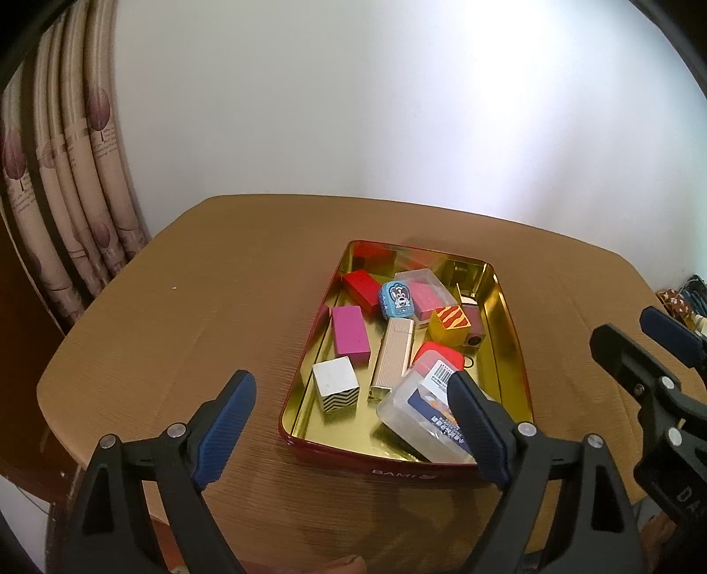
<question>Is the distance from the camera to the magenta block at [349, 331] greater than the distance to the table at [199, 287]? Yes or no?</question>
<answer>No</answer>
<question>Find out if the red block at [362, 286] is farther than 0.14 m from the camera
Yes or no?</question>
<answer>Yes</answer>
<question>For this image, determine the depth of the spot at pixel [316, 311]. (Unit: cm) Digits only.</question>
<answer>29.9</answer>
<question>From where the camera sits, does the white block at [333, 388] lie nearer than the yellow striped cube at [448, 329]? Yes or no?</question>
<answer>Yes</answer>
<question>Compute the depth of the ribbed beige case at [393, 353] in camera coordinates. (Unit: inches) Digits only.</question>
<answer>9.0</answer>
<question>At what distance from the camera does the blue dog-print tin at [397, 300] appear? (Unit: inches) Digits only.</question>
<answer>10.5</answer>
